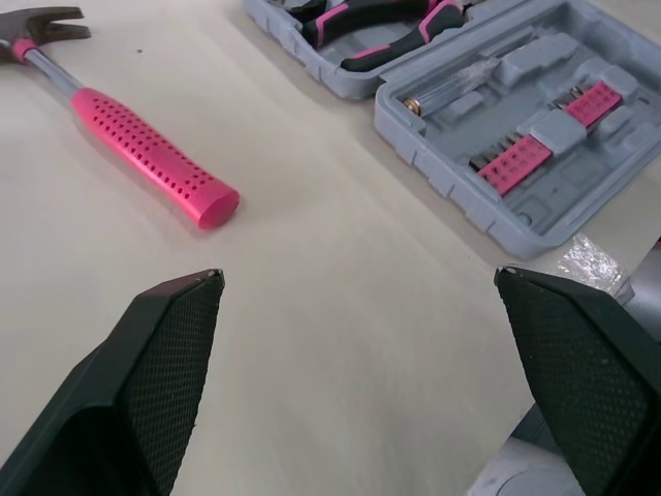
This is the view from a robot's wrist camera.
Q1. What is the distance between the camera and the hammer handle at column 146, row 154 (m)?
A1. ~0.190 m

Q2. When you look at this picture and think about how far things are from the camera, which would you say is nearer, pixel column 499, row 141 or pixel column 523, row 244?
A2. pixel column 523, row 244

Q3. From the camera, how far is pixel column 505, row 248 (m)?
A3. ~0.191 m

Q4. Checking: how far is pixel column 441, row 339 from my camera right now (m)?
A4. ~0.171 m

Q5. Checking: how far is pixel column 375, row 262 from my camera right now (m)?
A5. ~0.185 m

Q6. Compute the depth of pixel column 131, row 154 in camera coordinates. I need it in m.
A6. ~0.191 m

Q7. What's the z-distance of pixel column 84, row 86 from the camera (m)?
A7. ~0.221 m

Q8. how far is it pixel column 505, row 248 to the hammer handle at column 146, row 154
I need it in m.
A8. ~0.175 m

